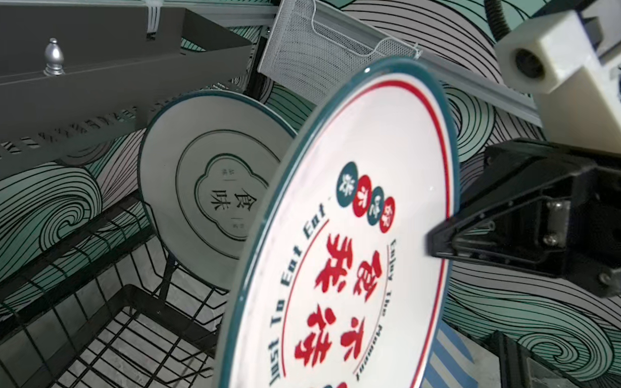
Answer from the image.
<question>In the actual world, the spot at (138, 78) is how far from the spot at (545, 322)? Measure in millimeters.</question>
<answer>894 millimeters</answer>
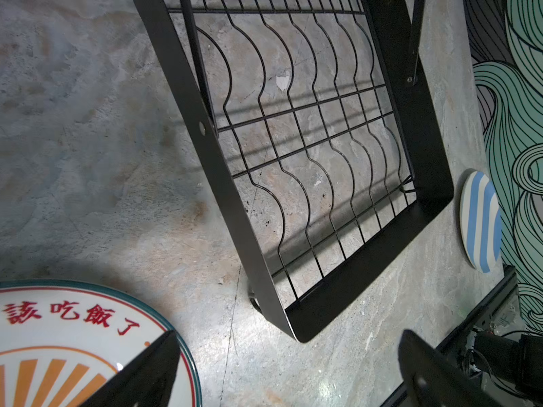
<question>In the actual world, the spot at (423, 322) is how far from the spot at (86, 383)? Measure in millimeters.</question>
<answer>412 millimeters</answer>
